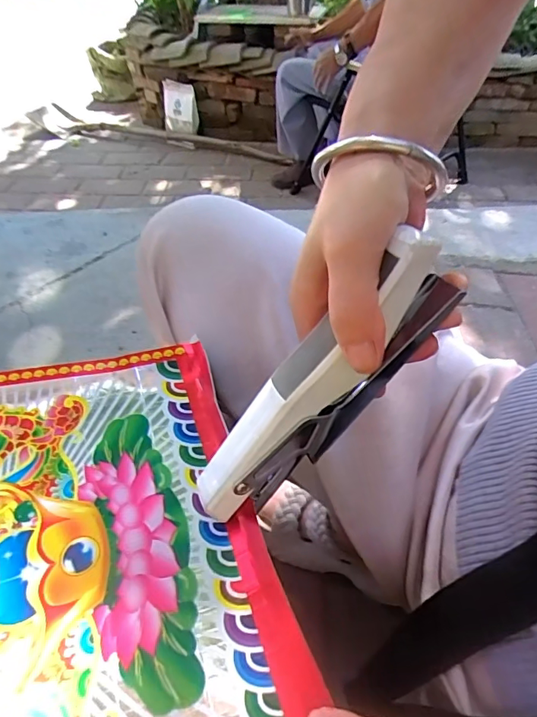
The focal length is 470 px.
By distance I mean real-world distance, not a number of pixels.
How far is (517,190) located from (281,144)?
0.978m

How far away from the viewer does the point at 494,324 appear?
1.022m

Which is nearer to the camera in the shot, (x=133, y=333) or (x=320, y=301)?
(x=320, y=301)

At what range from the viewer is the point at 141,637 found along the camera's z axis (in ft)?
0.723

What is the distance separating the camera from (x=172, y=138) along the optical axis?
2.252 meters

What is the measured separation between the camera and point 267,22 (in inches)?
78.12

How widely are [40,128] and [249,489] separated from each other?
104.85 inches

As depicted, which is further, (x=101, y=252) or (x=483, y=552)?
(x=101, y=252)

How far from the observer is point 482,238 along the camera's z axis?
1.231m

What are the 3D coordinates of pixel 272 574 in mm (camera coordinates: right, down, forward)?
(2, 105, 231)

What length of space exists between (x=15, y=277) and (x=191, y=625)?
775 mm

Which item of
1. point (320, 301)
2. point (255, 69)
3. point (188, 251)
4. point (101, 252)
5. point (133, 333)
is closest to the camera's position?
point (320, 301)

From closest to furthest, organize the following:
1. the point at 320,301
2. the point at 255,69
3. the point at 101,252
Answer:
the point at 320,301 → the point at 101,252 → the point at 255,69

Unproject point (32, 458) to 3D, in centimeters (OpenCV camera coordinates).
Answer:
(-14.1, 6.0, 28.3)

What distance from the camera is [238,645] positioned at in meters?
0.218

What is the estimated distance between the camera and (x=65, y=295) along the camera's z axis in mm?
794

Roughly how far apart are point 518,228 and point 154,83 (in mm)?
1716

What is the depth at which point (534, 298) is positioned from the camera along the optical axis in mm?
1093

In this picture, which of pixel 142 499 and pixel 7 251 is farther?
pixel 7 251

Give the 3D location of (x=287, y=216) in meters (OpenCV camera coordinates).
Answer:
(0.052, -0.382, 1.280)

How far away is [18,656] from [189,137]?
236.7cm

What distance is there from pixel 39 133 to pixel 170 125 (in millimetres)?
675

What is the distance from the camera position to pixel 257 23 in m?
1.971
